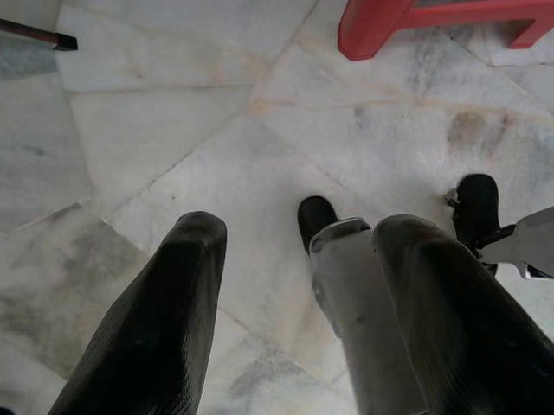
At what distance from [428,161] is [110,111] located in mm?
568

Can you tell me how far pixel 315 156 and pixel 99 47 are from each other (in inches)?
16.64

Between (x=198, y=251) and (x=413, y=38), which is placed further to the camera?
(x=413, y=38)

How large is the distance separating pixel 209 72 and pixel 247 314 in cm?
43.8

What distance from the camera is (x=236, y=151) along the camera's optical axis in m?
0.625

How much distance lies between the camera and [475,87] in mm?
613

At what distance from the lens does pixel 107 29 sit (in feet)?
2.000

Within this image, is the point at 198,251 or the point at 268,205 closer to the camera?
the point at 198,251

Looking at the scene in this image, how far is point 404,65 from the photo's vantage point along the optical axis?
2.005 feet

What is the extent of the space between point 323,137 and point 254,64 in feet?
0.571

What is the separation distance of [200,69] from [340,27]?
0.249 meters

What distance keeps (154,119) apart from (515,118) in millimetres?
632

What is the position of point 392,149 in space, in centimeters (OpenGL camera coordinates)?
(19.3, 10.2, -62.4)

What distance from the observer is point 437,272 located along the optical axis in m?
0.070

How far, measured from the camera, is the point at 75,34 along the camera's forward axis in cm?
61.1

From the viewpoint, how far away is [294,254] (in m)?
0.640

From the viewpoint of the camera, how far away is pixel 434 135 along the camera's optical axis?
621mm

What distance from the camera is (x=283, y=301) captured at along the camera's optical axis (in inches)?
25.45

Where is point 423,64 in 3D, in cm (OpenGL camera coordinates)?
(24.4, 24.8, -61.1)

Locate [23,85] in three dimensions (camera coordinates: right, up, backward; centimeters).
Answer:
(-45.8, 21.6, -61.9)
